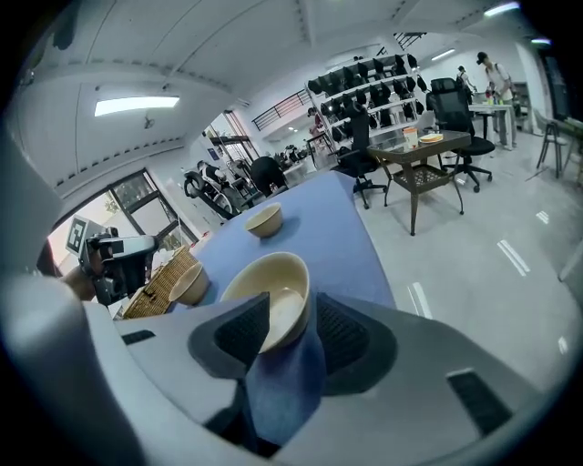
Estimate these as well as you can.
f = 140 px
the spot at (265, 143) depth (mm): 5608
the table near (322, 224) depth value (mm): 275
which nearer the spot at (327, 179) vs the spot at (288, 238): spot at (288, 238)
